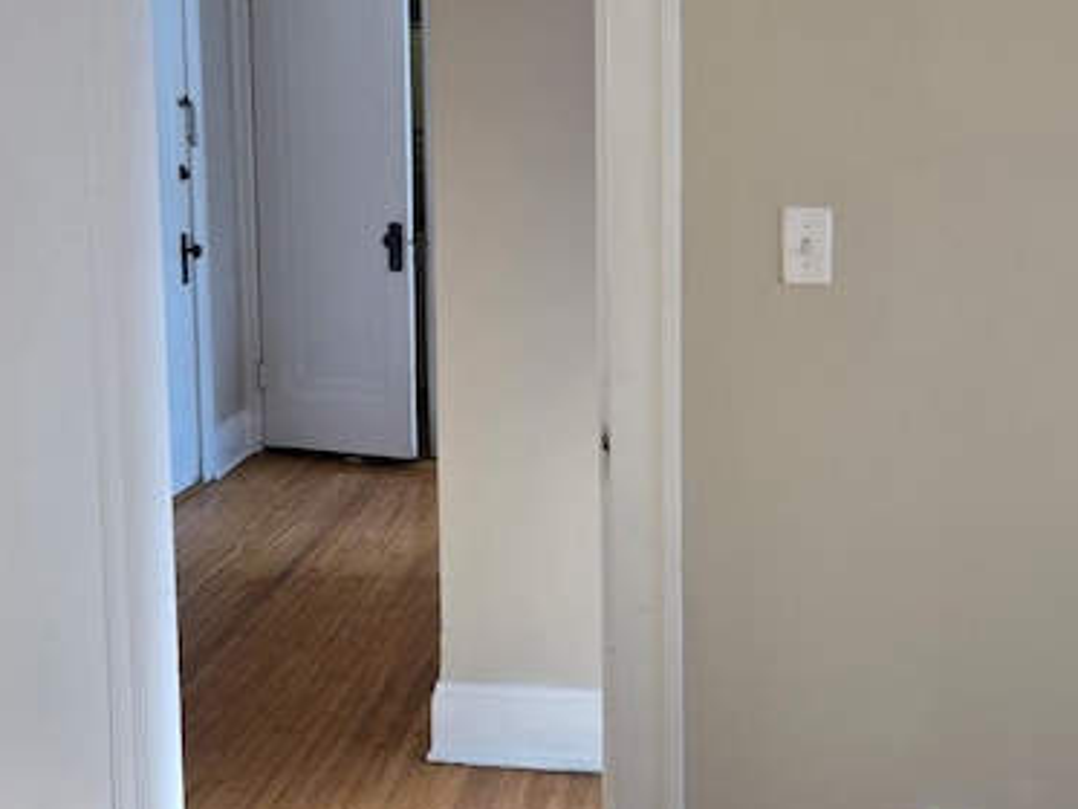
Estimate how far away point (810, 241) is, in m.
2.592
